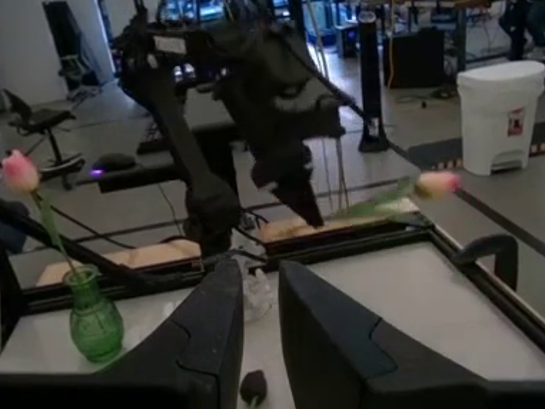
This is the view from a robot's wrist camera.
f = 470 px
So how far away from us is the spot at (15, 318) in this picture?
0.74 m

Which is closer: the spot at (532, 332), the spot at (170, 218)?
the spot at (532, 332)

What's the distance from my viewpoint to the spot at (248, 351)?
0.64 m

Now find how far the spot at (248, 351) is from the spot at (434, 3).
4.94 m

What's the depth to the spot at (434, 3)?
4.76 m

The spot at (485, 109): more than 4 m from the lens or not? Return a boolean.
false

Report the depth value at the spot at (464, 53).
4.78 m

